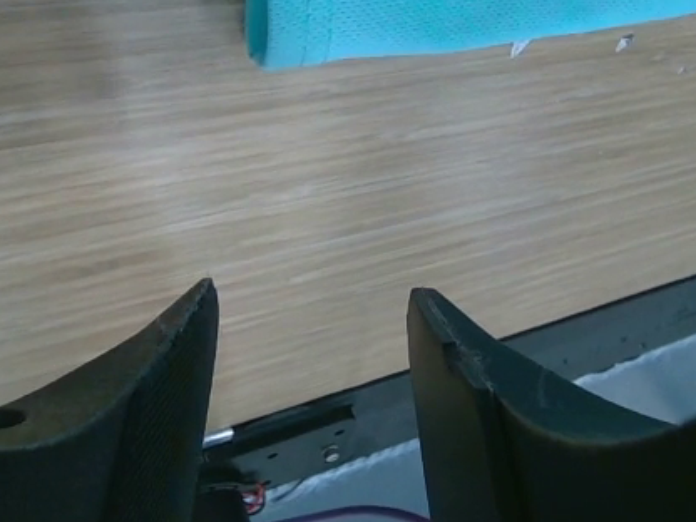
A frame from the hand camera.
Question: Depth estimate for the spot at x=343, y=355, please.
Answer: 33.0 centimetres.

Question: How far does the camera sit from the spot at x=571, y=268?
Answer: 36.3 centimetres.

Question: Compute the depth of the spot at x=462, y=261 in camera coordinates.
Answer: 30.4 centimetres.

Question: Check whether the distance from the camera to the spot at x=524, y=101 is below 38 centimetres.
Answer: Yes.

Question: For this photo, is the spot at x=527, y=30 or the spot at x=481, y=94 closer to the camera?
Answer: The spot at x=527, y=30.

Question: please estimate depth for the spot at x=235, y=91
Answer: 17.2 centimetres.

